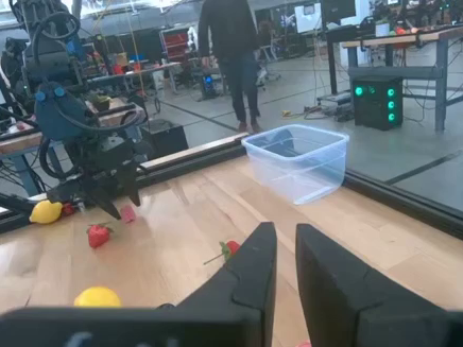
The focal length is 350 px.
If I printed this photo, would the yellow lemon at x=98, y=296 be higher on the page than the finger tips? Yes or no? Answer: No.
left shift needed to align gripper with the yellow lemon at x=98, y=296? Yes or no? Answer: yes
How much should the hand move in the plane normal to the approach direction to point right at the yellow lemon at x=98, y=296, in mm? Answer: Move the gripper 180 millimeters to the left and 182 millimeters down.
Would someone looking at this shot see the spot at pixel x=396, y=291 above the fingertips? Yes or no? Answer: No.
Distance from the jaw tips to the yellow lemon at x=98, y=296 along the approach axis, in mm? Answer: 209 millimeters in the pointing direction.
